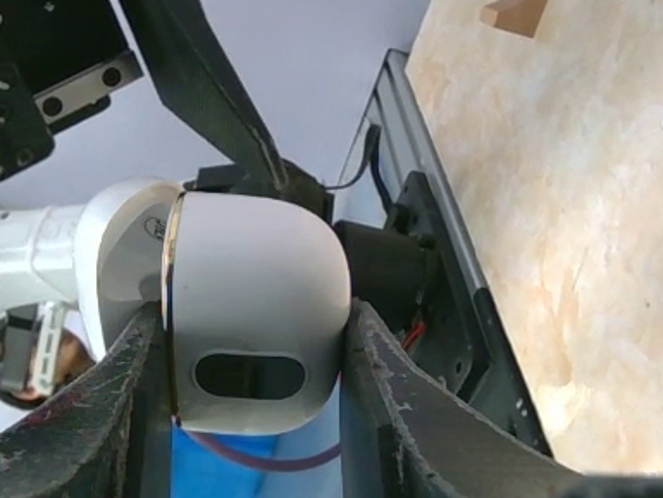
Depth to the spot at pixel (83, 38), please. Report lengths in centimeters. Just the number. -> 20.9
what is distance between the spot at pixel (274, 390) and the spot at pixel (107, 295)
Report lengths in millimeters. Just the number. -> 34
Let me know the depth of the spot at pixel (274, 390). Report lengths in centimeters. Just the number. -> 12.2
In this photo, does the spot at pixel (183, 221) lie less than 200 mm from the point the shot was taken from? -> yes
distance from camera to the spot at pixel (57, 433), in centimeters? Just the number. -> 8.1
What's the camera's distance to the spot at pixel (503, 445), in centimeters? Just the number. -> 8.4
